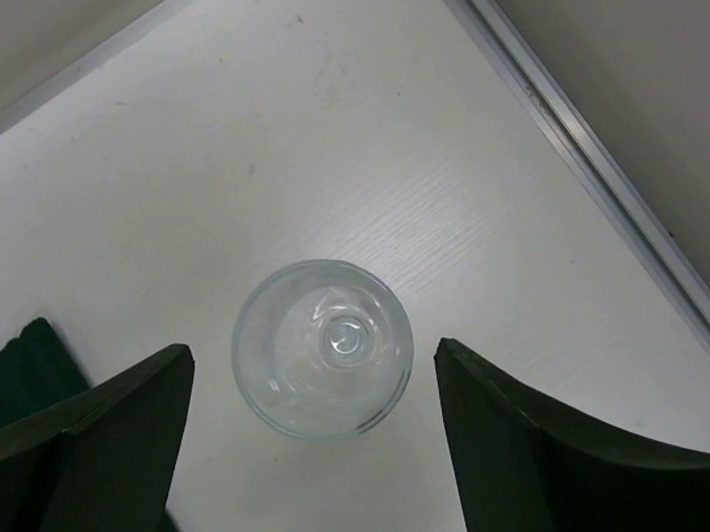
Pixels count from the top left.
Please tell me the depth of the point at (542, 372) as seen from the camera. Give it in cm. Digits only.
36.3
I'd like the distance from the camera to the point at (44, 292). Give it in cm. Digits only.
37.6
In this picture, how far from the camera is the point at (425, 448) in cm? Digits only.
35.8
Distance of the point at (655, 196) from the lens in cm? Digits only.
37.6
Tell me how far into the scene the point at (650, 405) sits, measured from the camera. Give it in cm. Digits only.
36.0
